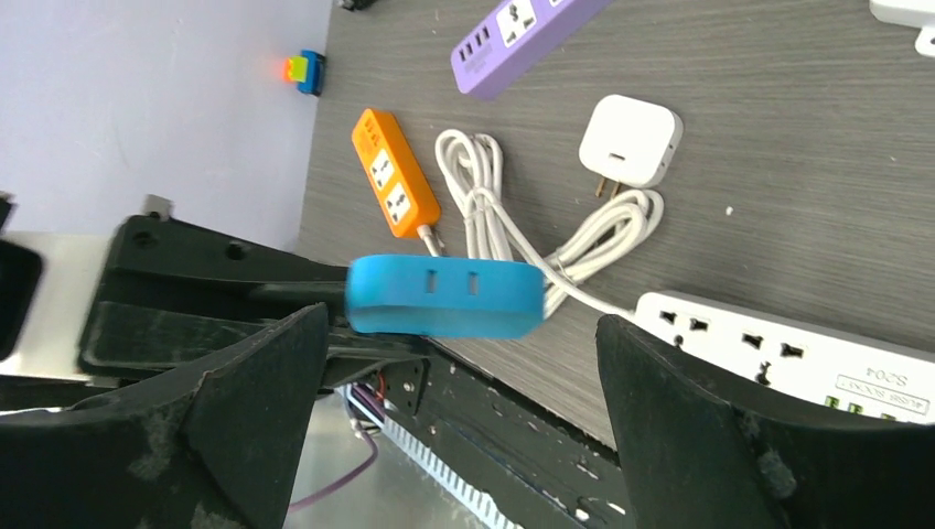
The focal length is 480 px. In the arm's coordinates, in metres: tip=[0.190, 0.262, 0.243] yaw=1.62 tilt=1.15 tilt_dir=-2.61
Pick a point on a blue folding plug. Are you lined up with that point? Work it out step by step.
Blue folding plug: pixel (417, 294)
Spot straight below the gripper: (485, 318)
Gap right in the picture: about -0.004 m
Gap up in the picture: about 0.008 m
Picture right, in the arm's axes = (cos(yaw), sin(yaw)) = (cos(1.62), sin(1.62)) = (-0.049, 0.999)
Picture up, in the arm's axes = (-sin(yaw), cos(yaw)) = (-0.999, -0.049)
Move = gap right * picture right + gap up * picture up = -0.004 * (-0.049, 0.999) + 0.008 * (-0.999, -0.049) = (-0.008, -0.004) m
Target = tip + move = (0.190, 0.262) + (-0.008, -0.004) = (0.182, 0.258) m
Length of the move = sqrt((-0.008)^2 + (-0.004)^2) = 0.009 m
Lined up (within 0.02 m)? 0.009 < 0.02, so yes
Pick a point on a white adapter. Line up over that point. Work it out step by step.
White adapter: pixel (631, 140)
Spot straight below the gripper: (485, 318)
Gap right in the picture: about -0.049 m (measured parallel to the ground, though from here the point appears right of the landing spot)
Gap up in the picture: about 0.116 m
Picture right, in the arm's axes = (cos(yaw), sin(yaw)) = (cos(1.62), sin(1.62)) = (-0.049, 0.999)
Picture up, in the arm's axes = (-sin(yaw), cos(yaw)) = (-0.999, -0.049)
Move = gap right * picture right + gap up * picture up = -0.049 * (-0.049, 0.999) + 0.116 * (-0.999, -0.049) = (-0.113, -0.055) m
Target = tip + move = (0.190, 0.262) + (-0.113, -0.055) = (0.077, 0.207) m
Length of the move = sqrt((-0.113)^2 + (-0.055)^2) = 0.126 m
Lined up before the move (within 0.02 m)? 0.126 >= 0.02, so no
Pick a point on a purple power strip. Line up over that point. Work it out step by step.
Purple power strip: pixel (527, 27)
Spot straight below the gripper: (485, 318)
Gap right in the picture: about -0.127 m (measured parallel to the ground, though from here the point appears right of the landing spot)
Gap up in the picture: about 0.224 m
Picture right, in the arm's axes = (cos(yaw), sin(yaw)) = (cos(1.62), sin(1.62)) = (-0.049, 0.999)
Picture up, in the arm's axes = (-sin(yaw), cos(yaw)) = (-0.999, -0.049)
Move = gap right * picture right + gap up * picture up = -0.127 * (-0.049, 0.999) + 0.224 * (-0.999, -0.049) = (-0.218, -0.138) m
Target = tip + move = (0.190, 0.262) + (-0.218, -0.138) = (-0.028, 0.124) m
Length of the move = sqrt((-0.218)^2 + (-0.138)^2) = 0.258 m
Lined up before the move (within 0.02 m)? 0.258 >= 0.02, so no
